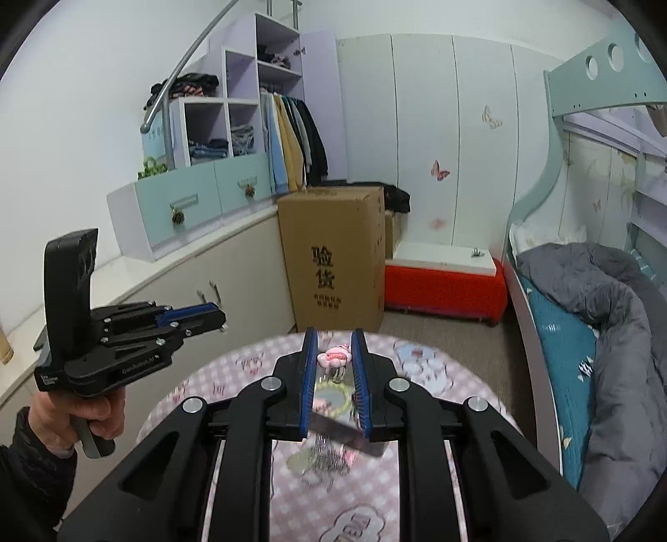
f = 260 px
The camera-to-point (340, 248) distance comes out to 113.5 cm.
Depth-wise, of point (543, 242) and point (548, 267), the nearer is point (548, 267).
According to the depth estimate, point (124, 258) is 84.9 cm from the camera.
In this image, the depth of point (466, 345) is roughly 129.4 cm.
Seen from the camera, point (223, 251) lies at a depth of 93.2 cm.
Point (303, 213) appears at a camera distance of 112.0 cm.
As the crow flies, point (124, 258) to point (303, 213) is 84.3 cm.
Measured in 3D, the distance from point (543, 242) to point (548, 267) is 32.6 cm.
